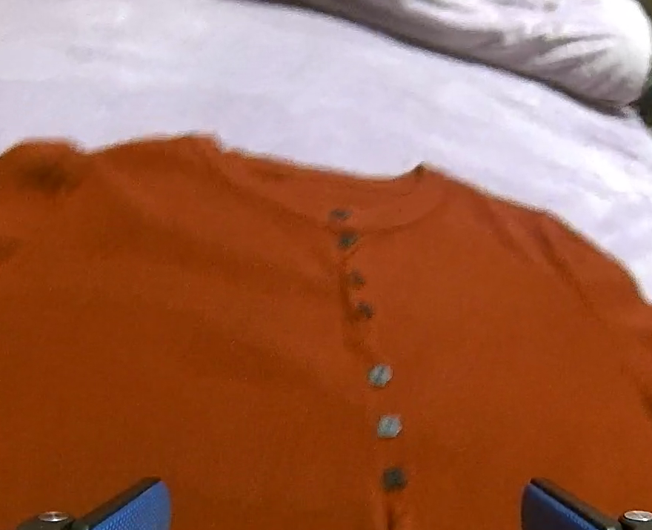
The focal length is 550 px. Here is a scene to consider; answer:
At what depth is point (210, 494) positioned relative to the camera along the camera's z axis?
0.639 feet

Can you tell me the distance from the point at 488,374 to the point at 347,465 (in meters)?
0.107

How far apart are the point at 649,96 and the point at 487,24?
1756mm

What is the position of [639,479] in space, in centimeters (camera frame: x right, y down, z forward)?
(17.8, 11.6, 26.0)

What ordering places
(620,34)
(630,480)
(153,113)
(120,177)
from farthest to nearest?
(620,34) → (153,113) → (120,177) → (630,480)

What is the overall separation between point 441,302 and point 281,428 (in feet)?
0.457

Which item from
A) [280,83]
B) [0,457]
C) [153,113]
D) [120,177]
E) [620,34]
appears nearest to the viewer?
[0,457]

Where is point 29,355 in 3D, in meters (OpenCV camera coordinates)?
(-0.131, 0.035, 0.217)

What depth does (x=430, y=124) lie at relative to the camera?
533mm

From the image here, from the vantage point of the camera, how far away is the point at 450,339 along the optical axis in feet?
0.993

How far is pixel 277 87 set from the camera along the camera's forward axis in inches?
19.81

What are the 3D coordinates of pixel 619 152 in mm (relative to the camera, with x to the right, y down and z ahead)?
(399, -168, 681)

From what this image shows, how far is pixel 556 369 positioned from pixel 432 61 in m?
0.515

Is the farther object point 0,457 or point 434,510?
point 434,510

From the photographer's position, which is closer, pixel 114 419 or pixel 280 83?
pixel 114 419

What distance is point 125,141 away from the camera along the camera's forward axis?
14.86 inches

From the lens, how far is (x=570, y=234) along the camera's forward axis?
424 millimetres

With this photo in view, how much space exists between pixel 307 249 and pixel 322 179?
0.083m

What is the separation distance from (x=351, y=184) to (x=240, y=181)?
83mm

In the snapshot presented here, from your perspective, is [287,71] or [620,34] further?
[620,34]

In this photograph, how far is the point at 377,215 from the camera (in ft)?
1.235

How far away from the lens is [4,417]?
7.51 inches

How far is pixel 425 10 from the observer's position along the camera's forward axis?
72.0 centimetres
